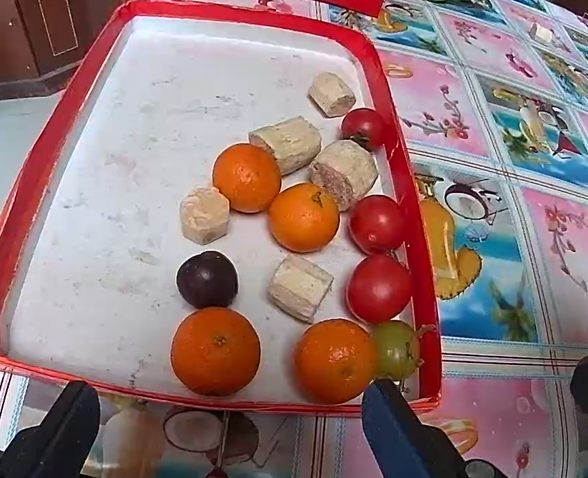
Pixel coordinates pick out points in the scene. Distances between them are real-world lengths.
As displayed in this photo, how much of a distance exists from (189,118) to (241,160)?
76 millimetres

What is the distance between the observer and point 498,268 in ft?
0.800

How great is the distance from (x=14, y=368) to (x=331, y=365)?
0.123 meters

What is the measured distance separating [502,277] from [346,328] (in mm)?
130

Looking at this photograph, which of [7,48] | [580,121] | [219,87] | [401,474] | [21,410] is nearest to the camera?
[401,474]

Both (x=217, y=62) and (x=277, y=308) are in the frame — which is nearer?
(x=277, y=308)

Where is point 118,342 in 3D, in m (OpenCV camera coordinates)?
(-0.077, 0.045, 0.172)

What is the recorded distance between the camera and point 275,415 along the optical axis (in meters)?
0.175

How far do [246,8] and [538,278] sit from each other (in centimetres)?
29.2

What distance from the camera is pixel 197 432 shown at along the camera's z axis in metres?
0.164

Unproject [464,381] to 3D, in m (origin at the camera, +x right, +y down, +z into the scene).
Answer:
(0.090, 0.071, 0.198)

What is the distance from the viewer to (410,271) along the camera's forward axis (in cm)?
21.3

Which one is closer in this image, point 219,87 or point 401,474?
point 401,474

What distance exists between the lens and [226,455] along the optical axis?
161mm

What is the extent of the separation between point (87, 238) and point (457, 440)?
0.691ft

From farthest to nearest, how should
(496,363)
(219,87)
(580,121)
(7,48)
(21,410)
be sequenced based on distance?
(7,48) > (580,121) > (219,87) > (496,363) > (21,410)

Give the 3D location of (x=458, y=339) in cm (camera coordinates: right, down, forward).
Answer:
(9.0, 5.1, 21.2)

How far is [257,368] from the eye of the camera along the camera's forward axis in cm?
16.4

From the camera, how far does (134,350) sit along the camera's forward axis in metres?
0.171

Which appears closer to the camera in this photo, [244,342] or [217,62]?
[244,342]

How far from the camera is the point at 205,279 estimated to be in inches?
6.79

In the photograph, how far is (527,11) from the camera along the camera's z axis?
56.2 cm

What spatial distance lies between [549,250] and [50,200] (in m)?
0.320
